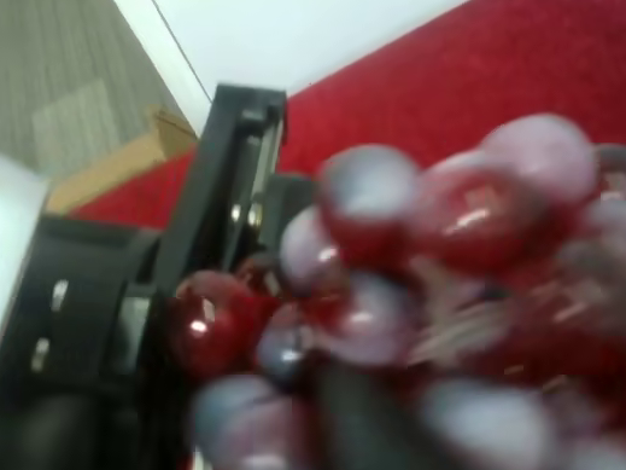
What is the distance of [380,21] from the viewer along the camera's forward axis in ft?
2.327

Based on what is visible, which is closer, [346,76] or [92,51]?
[346,76]

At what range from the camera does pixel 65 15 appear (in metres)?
2.286

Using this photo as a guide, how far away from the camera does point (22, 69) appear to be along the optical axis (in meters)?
2.165

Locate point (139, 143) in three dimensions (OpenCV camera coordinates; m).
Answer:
(-0.347, -0.183, 1.481)

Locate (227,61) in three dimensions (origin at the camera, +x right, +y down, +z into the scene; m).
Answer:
(-0.080, -0.162, 0.695)

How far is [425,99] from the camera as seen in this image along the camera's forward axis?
62.8cm

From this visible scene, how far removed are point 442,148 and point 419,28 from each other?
0.529ft

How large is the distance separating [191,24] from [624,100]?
1.190 feet

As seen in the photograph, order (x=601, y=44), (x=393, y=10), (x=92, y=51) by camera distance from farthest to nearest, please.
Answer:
(x=92, y=51) > (x=393, y=10) > (x=601, y=44)

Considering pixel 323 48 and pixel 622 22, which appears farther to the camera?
pixel 323 48

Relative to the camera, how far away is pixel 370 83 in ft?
2.181

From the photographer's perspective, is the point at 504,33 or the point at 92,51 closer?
the point at 504,33

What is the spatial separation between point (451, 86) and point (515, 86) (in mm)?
53

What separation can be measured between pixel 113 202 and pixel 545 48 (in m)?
0.399

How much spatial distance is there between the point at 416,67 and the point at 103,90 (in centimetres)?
147.6

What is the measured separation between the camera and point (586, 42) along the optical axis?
1.986 ft

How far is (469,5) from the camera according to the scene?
68.8 centimetres

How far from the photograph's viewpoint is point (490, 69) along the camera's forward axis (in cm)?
62.4

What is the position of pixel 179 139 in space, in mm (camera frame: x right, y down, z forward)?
(-197, -140, 1090)

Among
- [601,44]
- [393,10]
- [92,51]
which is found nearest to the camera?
[601,44]

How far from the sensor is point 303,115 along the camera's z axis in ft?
2.196

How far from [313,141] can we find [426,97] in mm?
102
